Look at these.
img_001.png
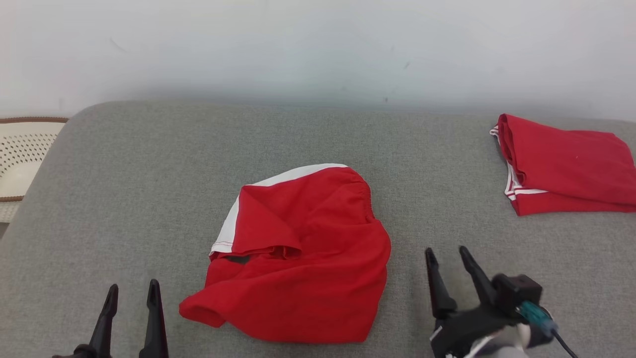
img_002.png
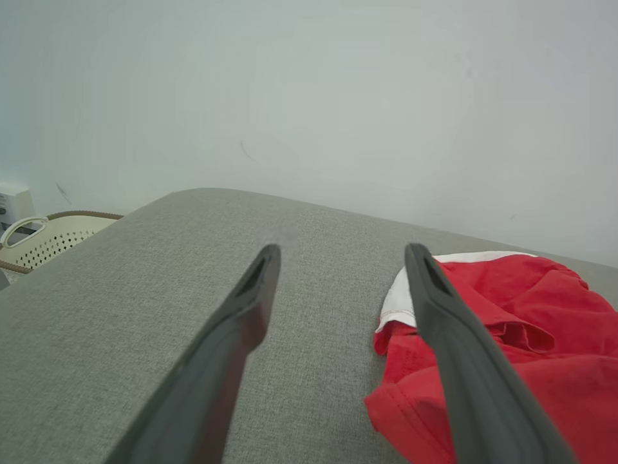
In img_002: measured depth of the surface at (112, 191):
705 mm.
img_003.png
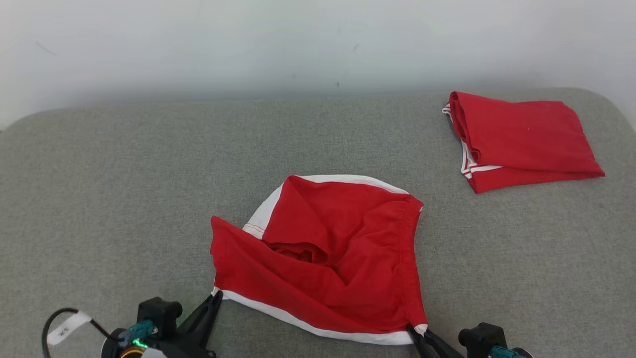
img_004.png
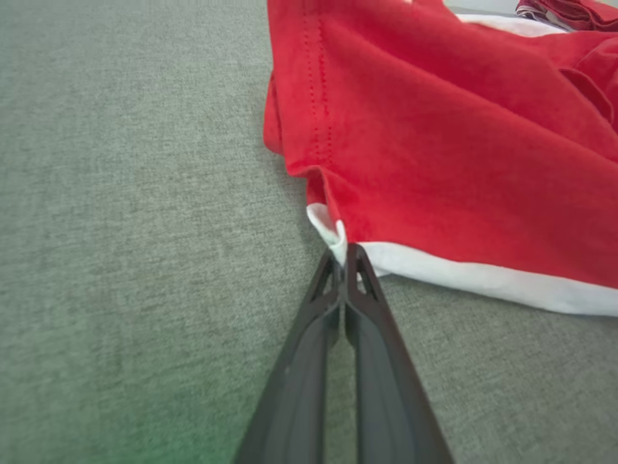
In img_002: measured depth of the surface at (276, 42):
540 mm.
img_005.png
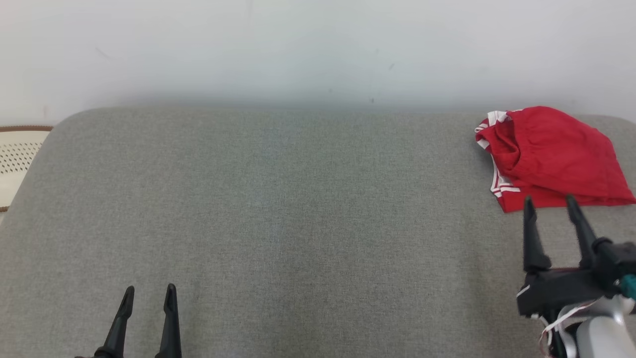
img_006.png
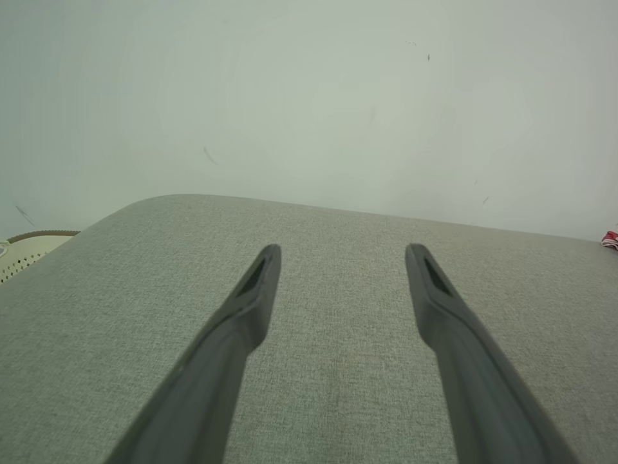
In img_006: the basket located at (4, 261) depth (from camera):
654 mm.
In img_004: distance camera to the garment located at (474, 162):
107 mm.
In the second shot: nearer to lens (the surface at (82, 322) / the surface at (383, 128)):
The surface at (82, 322).
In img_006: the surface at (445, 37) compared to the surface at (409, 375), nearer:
The surface at (409, 375).
